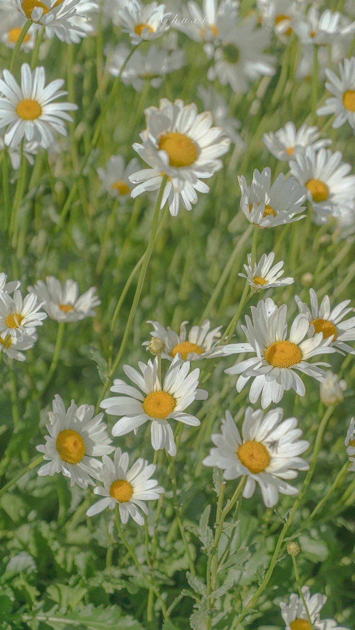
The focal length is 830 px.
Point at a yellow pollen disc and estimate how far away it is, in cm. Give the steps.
Location: (178, 149)
Endpoints: (161, 135), (193, 162)
Span in pixels = √((193 - 161)² + (162 - 135)²) = 42 px
True span ≈ 1.6 cm
Distance from the camera = focal length · true span / span in pixels = 830 · 1.6 / 42 = 31.6 cm
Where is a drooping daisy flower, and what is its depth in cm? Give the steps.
Location: (178, 152)
Endpoints: (172, 215), (189, 104)
Span in pixels = √((189 - 172)² + (215 - 104)²) = 112 px
True span ≈ 4.4 cm
Distance from the camera = focal length · true span / span in pixels = 830 · 4.4 / 112 = 32.6 cm
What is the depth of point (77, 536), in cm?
40.7
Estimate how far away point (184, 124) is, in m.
0.328
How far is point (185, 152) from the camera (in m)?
0.317
